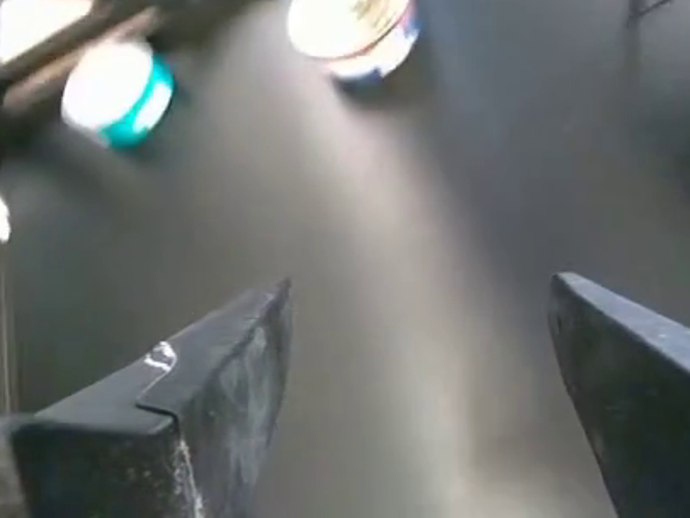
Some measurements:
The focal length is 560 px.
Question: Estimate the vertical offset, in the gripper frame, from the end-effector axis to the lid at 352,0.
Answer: 5.8 cm up

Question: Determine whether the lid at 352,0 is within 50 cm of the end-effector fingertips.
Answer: yes

